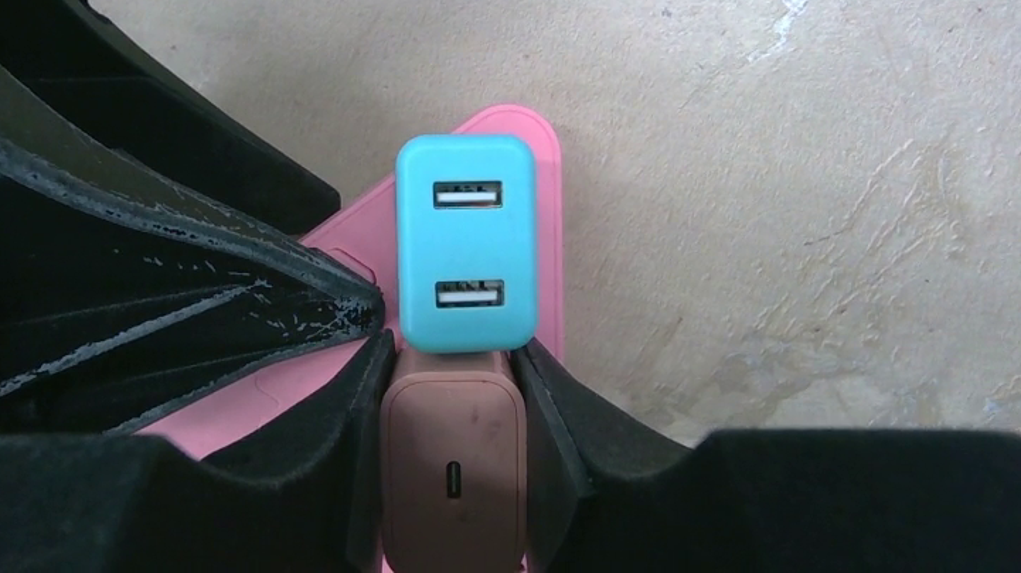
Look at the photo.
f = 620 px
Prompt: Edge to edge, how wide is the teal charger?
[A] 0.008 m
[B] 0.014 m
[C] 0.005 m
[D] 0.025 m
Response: [D] 0.025 m

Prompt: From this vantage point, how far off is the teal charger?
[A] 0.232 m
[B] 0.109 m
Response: [B] 0.109 m

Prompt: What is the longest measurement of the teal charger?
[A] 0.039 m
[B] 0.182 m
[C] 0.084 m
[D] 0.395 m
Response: [A] 0.039 m

